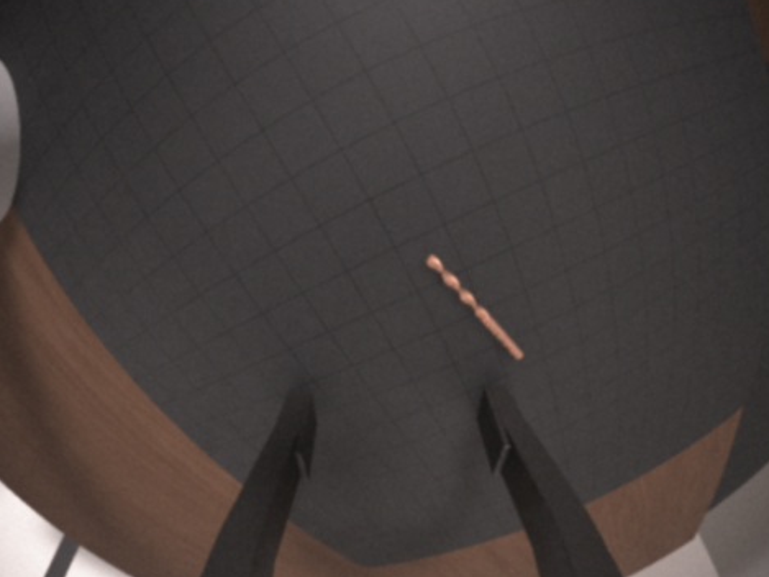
Which way is the drill bit at (477, 308), left or right of the gripper jaws? Tell me briefly. Going by the photo, right.
Relative to the gripper, how far over to the left or right is point (17, 315)? (in mm) Tell me briefly. 212 millimeters left.
Give the two-axis move, ignoring depth, that centers the gripper on point (33, 179). (in mm) Answer in a sentence. That's 158 millimeters left and 108 millimeters up.
in gripper frame, up/down to point (17, 315)? (in mm) Answer in a sentence. It's 38 millimeters up.
Quick one: in the hand's frame, is the drill bit at (477, 308) up or down from the tool line, and how far? (in mm) Tell me briefly. 49 millimeters up.
